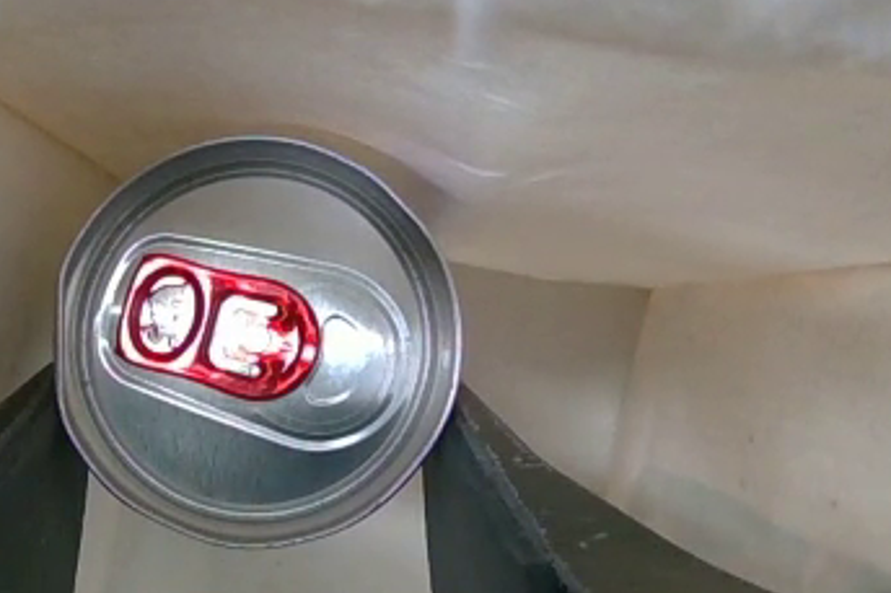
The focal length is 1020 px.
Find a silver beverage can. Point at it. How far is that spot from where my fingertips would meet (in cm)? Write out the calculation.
Where the fingertips would meet: pixel (264, 396), depth ≈ 14.9 cm
Silver beverage can: pixel (260, 340), depth ≈ 12.5 cm
Forward = object depth - fingertip depth = 12.5 - 14.9 = -2.4 cm
Right of the fingertips ≈ 0.0 cm
Down from the fingertips ≈ -1.0 cm
Total distance = √(forward² + right² + down²) = √((-2.4)² + 0.0² + (-1.0)²) = 2.6 cm
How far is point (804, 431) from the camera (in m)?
0.167
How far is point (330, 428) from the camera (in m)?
0.126
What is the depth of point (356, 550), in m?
0.249
